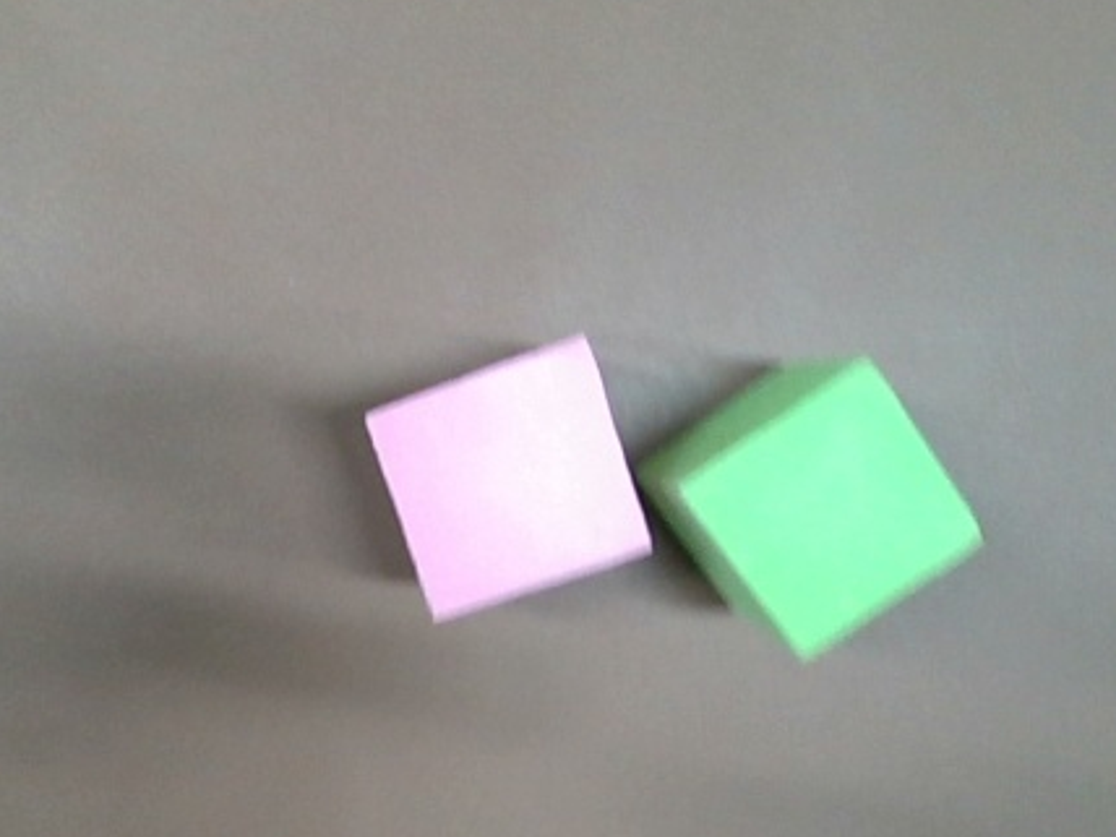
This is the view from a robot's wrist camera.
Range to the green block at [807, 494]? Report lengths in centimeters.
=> 26.9
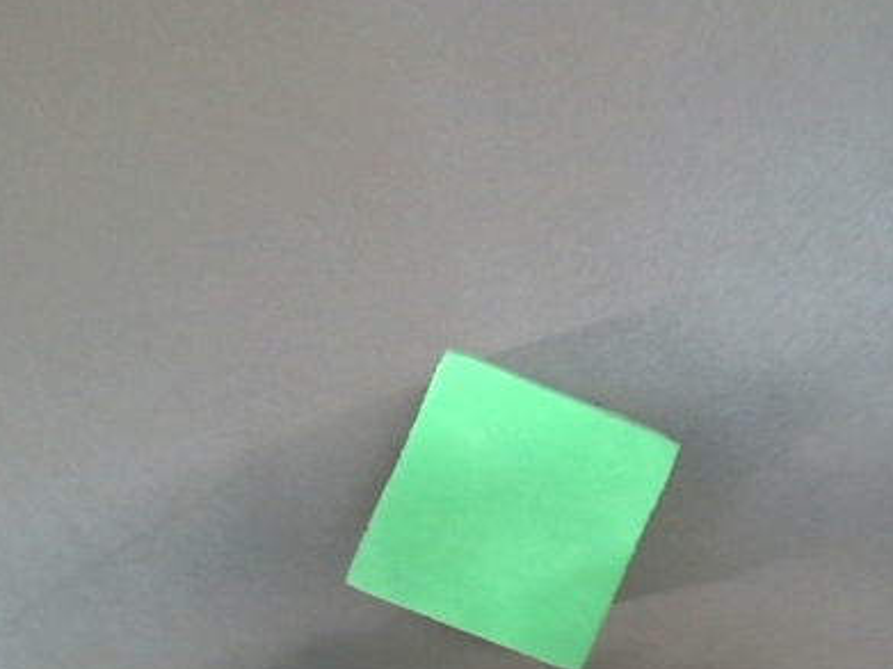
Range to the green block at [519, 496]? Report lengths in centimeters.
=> 20.3
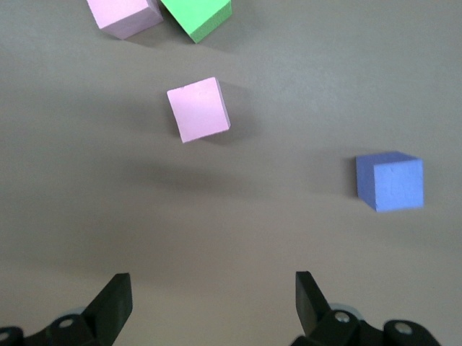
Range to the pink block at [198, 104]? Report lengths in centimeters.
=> 33.1
